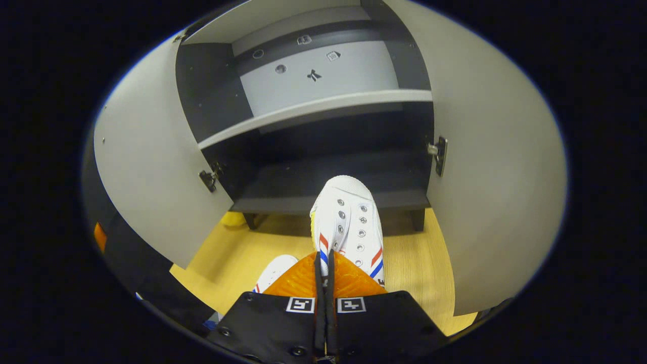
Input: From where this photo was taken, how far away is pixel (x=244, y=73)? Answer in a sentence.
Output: That's 37.1 cm.
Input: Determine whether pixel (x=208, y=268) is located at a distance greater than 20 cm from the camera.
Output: Yes
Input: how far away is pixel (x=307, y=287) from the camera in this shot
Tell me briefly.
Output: 8.1 cm, roughly.
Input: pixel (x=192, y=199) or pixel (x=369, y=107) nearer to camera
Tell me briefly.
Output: Closer: pixel (x=192, y=199)
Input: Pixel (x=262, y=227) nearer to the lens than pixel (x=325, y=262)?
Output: No
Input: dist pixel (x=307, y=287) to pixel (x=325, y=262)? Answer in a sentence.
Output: That's roughly 3.6 cm.
